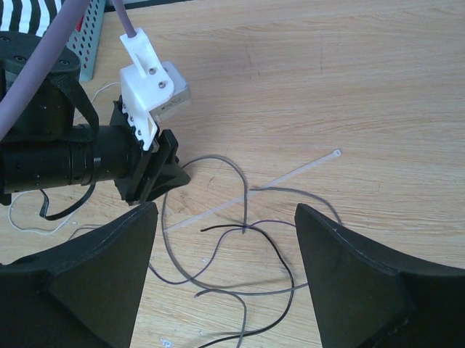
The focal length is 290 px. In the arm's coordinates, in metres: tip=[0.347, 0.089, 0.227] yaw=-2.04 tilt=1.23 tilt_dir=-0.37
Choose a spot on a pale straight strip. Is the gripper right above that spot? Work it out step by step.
Pale straight strip: at (336, 152)
Where the gripper would land: (280, 247)
Offset right in the image ≈ 0.077 m
Offset up in the image ≈ 0.113 m
Image right, in the arm's axes = (cos(yaw), sin(yaw)) = (cos(-2.04), sin(-2.04)) = (-0.452, -0.892)
Image up, in the arm's axes = (-sin(yaw), cos(yaw)) = (0.892, -0.452)
Move = offset right × image right + offset up × image up = 0.077 × (-0.452, -0.892) + 0.113 × (0.892, -0.452) = (0.066, -0.120) m
Goal = tip + move = (0.347, 0.089) + (0.066, -0.120) = (0.413, -0.031) m
Distance to move = √(0.066² + (-0.120)²) = 0.137 m
Lined up (within 0.02 m)? 0.137 ≥ 0.02, so no
